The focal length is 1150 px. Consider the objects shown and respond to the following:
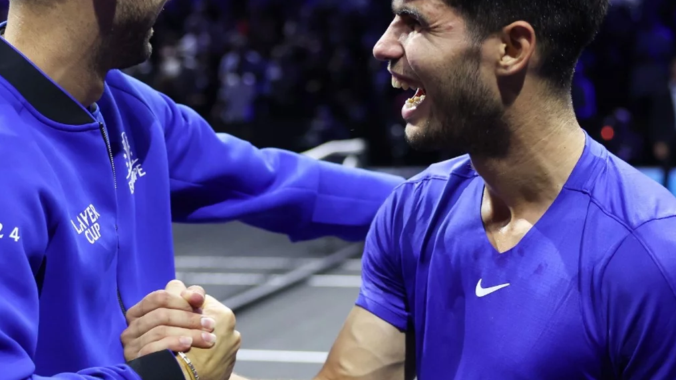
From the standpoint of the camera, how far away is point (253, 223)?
2939 millimetres

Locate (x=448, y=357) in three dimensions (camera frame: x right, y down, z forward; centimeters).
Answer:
(21, 31, 218)

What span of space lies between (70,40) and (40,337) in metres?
0.55

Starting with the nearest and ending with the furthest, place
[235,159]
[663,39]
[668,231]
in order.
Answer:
[668,231], [235,159], [663,39]

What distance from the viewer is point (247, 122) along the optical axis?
51.5 feet

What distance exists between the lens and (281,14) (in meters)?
18.5

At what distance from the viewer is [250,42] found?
17.9 meters

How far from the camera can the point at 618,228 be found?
199 cm

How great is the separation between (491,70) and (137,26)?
0.66 metres

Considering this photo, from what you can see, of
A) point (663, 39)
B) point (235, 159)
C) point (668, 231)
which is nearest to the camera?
point (668, 231)

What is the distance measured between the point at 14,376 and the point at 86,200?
0.44m

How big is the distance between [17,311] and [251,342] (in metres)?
6.77

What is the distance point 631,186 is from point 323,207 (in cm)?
96

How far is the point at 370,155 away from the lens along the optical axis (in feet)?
50.9

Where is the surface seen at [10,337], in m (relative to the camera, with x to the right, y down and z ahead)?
(-0.51, 0.23, 1.77)

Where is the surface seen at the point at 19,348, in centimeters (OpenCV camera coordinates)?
(-49, 25, 177)

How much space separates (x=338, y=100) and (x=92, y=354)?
1376 centimetres

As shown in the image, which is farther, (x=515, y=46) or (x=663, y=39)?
(x=663, y=39)

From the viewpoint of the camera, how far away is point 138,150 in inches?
95.3

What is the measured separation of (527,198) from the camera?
2.16 metres

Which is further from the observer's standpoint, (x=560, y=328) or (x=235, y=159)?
(x=235, y=159)

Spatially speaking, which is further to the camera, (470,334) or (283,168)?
(283,168)

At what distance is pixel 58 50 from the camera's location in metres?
2.11
